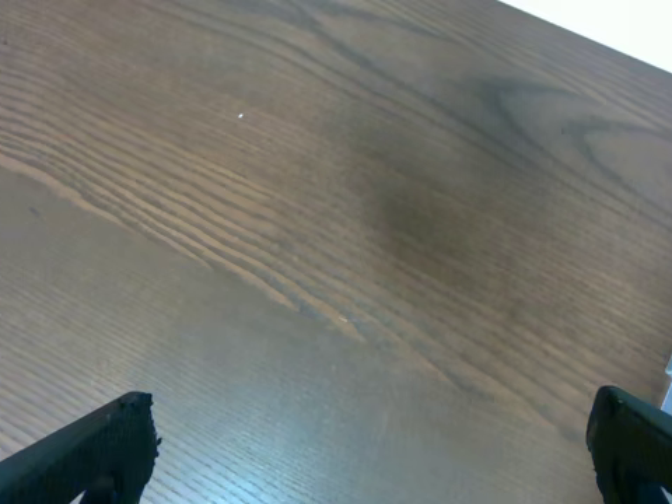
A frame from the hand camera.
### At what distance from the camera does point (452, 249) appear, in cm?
37.2 cm

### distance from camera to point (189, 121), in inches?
15.8 in

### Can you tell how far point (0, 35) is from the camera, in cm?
42.2 cm

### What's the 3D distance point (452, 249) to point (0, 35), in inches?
17.4 in

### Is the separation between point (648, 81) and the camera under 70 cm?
yes

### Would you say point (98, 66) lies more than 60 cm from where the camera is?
no

